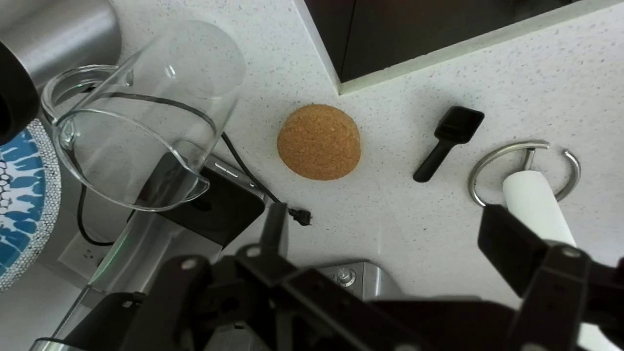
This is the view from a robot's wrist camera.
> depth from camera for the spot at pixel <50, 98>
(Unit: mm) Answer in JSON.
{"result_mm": 354}
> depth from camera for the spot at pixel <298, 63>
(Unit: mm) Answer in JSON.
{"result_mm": 432}
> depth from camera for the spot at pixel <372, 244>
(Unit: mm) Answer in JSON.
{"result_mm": 651}
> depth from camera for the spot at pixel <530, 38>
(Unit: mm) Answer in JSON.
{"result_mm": 374}
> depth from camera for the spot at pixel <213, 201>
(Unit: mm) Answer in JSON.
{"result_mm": 580}
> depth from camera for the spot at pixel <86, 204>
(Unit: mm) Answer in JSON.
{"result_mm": 696}
